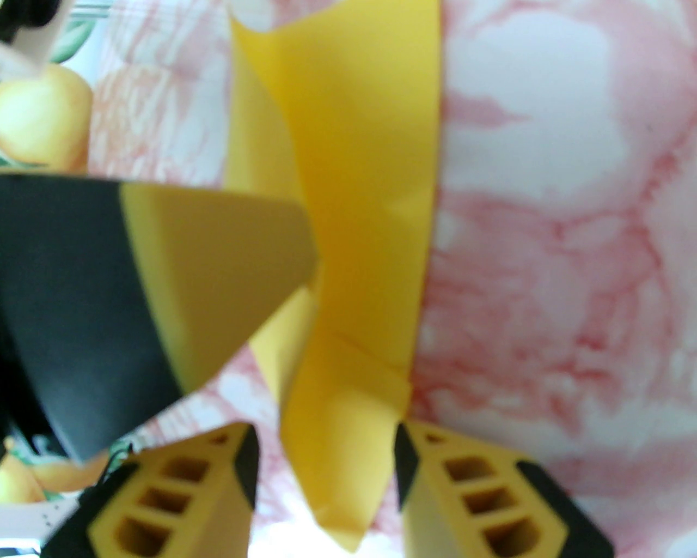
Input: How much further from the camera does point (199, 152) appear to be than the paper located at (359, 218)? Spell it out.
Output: six centimetres
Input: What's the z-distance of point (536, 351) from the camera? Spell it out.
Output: seven centimetres
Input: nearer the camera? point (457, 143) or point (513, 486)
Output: point (513, 486)
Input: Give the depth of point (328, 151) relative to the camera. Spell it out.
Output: ten centimetres
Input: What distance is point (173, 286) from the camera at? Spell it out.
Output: five centimetres
